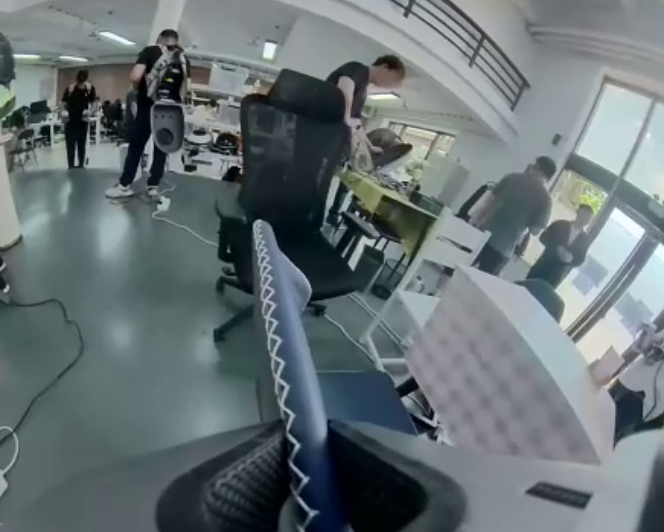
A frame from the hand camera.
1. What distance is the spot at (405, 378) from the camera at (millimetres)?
around 1132 millimetres
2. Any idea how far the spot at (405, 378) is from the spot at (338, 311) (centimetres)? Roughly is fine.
around 60 centimetres
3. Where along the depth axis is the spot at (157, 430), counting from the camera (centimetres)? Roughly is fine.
around 53 centimetres
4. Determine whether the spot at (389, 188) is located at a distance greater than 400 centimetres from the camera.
no
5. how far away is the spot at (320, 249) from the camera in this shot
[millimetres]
around 1118 millimetres
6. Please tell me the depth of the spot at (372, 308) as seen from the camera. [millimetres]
around 1687 millimetres
